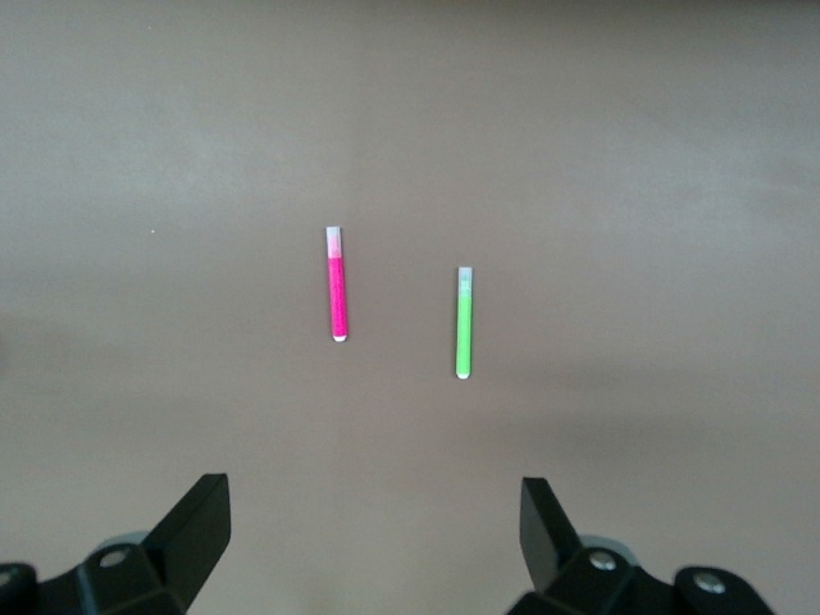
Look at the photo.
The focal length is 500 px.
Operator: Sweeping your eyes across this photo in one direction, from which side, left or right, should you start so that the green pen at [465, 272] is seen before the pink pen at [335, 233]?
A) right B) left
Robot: A
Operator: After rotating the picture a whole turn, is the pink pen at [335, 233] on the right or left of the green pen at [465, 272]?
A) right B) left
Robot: B
